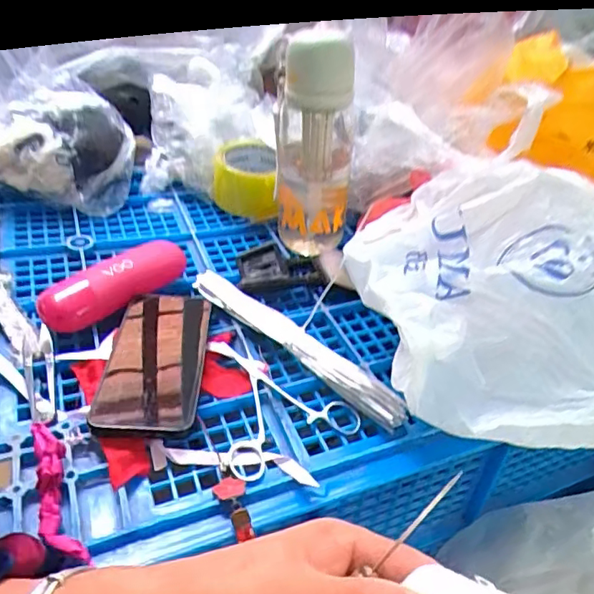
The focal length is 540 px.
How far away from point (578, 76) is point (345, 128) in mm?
255

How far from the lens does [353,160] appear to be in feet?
1.922

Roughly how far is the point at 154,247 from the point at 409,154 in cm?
28.5

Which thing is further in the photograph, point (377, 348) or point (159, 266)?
point (159, 266)

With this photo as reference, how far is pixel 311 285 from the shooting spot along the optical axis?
58.7cm

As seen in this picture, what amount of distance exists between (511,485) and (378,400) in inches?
8.27

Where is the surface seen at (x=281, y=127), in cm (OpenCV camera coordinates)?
(-1.7, -18.9, 60.0)

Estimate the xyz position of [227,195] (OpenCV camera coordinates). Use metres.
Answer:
(-0.091, -0.133, 0.711)

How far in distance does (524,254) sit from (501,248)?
0.062ft

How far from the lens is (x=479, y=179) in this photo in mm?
467

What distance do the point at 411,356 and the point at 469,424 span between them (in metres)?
0.072

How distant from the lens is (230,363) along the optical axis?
47.9cm

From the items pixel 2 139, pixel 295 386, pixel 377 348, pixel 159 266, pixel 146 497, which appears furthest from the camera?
pixel 2 139

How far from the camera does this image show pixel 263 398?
17.73 inches

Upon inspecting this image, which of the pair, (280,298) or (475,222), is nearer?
(475,222)

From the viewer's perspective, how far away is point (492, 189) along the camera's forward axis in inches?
18.06

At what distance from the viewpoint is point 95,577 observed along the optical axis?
0.819 feet

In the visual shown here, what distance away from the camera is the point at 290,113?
1.945 ft

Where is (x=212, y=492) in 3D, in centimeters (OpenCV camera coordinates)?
(-6.0, 13.8, 38.0)

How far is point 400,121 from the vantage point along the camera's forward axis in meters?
0.525

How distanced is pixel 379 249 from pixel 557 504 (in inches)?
10.58

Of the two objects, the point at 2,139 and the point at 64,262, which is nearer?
the point at 64,262

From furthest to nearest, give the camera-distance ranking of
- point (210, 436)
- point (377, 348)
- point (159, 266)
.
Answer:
point (159, 266), point (377, 348), point (210, 436)
